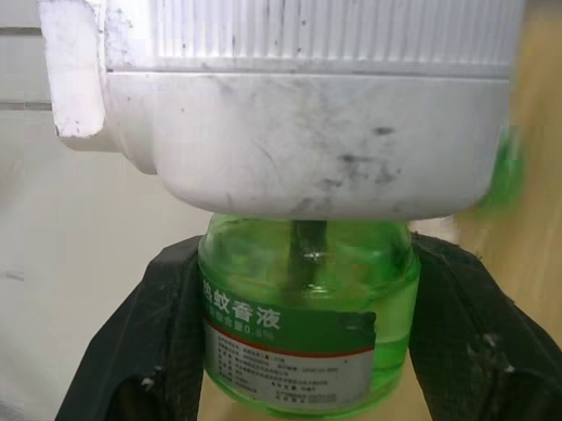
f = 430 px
If I'm looking through this camera, how far away is the point at (104, 146)? Round it.
=> Roughly 7 centimetres.
If I'm looking through this camera, how far away is the point at (550, 189)? Round it.
=> Roughly 25 centimetres.
If I'm looking through this camera, how far away is the point at (82, 89)? Round it.
=> Roughly 6 centimetres.
If I'm looking through this camera, how far away is the point at (227, 338)? Round it.
=> Roughly 7 centimetres.
If I'm looking through this camera, how far away is the point at (337, 307)? Round it.
=> Roughly 7 centimetres.
If I'm looking through this camera, how far away is the point at (321, 315)? Round it.
=> Roughly 7 centimetres.
What's the distance to the point at (375, 380) from the camera position? Round it.
=> About 7 centimetres.
I'm wondering how far the point at (550, 189) is from the point at (321, 315). Round it.
=> Around 24 centimetres, point to point.
